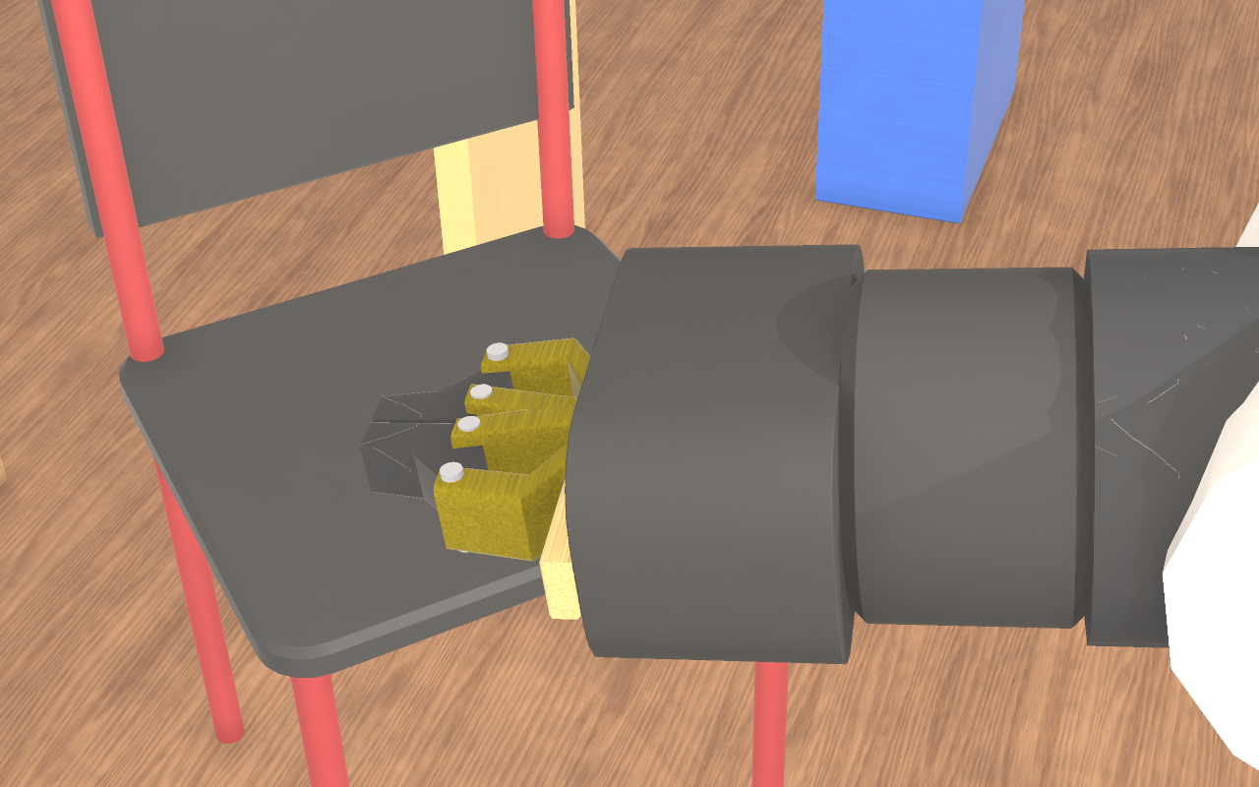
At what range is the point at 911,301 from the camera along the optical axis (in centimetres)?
34.9

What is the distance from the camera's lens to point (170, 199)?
4.912 ft

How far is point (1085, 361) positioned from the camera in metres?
0.335

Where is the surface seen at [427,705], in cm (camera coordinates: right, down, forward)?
(-20.0, 30.9, 186.6)

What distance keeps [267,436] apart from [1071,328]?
3.904 ft

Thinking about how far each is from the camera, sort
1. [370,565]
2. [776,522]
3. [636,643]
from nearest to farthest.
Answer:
[776,522]
[636,643]
[370,565]

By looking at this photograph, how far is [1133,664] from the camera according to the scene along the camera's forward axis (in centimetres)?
188.9

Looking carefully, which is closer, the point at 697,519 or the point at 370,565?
the point at 697,519

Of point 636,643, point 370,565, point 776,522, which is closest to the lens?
point 776,522

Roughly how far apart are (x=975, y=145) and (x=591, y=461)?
227.2 centimetres

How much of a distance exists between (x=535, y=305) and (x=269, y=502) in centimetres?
31.5

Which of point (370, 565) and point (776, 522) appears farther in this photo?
point (370, 565)

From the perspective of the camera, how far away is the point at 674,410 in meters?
0.342

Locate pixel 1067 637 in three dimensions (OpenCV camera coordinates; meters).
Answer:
(0.446, 0.249, 1.921)

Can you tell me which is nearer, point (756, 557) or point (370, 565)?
point (756, 557)

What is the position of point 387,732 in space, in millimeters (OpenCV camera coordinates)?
(-236, 330, 1839)

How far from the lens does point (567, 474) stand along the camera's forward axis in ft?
1.112

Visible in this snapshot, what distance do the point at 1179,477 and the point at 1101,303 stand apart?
35 mm

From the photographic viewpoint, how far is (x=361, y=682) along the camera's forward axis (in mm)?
1893

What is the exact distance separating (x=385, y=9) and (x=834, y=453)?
122.7 cm

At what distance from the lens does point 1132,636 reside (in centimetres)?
34.5

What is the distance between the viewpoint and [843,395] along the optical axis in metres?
0.342

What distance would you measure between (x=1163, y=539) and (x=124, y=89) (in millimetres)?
1226
